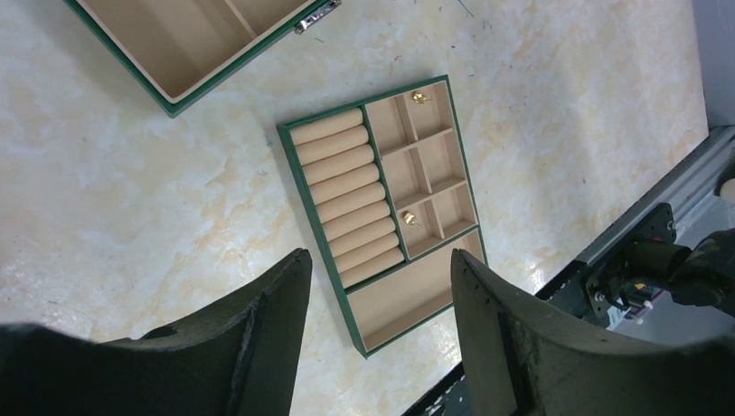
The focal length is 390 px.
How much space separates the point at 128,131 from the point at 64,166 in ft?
0.14

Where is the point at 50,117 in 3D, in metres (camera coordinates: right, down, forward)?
(-0.201, -0.057, 0.251)

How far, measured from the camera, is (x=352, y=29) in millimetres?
325

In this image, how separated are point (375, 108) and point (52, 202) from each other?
0.24m

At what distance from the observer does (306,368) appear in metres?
0.35

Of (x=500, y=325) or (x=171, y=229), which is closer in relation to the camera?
(x=500, y=325)

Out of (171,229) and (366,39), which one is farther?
(366,39)

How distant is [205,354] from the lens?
0.201ft

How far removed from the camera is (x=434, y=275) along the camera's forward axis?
0.40 meters

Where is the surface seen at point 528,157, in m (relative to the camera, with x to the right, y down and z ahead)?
(0.181, -0.056, 0.431)

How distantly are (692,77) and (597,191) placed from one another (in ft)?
0.82

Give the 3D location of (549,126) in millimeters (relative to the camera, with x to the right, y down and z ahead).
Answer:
(208, -94, 438)

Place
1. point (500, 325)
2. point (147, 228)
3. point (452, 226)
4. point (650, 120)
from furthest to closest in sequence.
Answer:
point (650, 120)
point (452, 226)
point (147, 228)
point (500, 325)

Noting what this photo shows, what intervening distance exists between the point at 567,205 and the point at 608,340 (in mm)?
457

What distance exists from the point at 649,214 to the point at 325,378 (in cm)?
49.2

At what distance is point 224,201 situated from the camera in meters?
0.30

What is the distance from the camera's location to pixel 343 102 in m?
0.33

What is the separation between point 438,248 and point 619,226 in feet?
1.03

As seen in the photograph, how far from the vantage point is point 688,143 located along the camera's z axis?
56.8cm

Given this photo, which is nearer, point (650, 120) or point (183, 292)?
point (183, 292)

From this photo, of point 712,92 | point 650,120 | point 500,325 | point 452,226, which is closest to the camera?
point 500,325

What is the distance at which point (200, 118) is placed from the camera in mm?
287

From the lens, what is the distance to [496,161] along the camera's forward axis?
1.355ft
